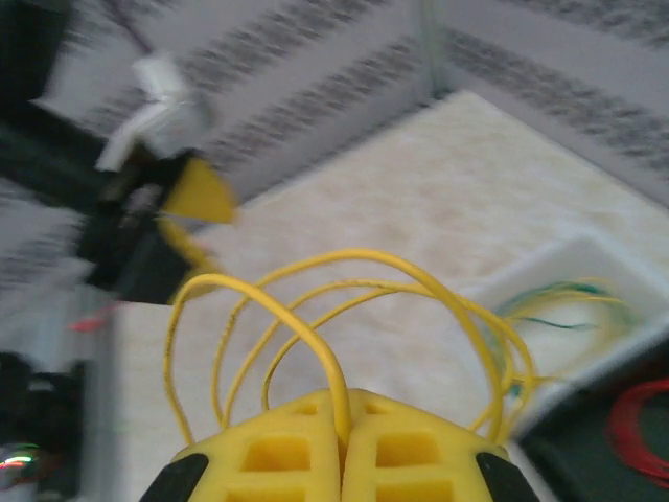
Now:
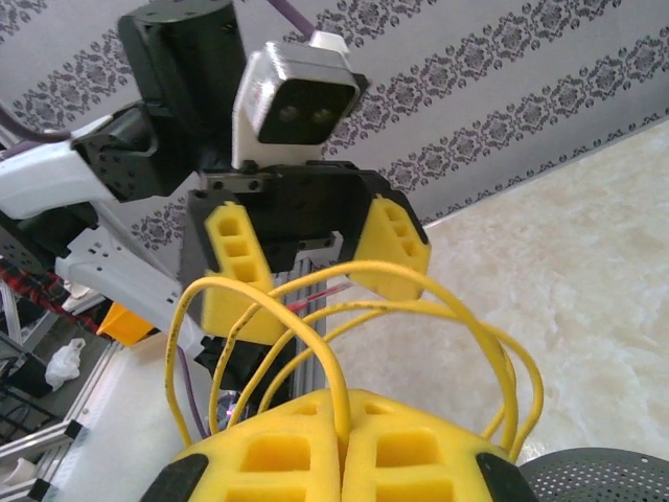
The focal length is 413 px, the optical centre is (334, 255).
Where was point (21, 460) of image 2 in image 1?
out of view
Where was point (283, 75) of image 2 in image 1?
moved
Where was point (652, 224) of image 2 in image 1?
[401, 217]
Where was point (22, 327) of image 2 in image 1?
out of view
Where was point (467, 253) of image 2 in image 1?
[259, 251]
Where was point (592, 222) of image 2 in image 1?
[359, 216]
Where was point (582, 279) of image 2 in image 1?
[350, 273]
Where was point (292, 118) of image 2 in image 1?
moved
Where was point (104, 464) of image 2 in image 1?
out of view
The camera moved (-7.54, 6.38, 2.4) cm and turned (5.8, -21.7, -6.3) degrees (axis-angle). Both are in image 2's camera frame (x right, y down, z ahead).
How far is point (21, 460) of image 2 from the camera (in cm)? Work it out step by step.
Match in image 1: out of view, so can't triangulate
Depth by eye ≈ 77.7 cm
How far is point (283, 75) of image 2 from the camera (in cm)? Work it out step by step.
Match in image 1: it moved, so can't triangulate
Depth by eye ≈ 16.8 cm
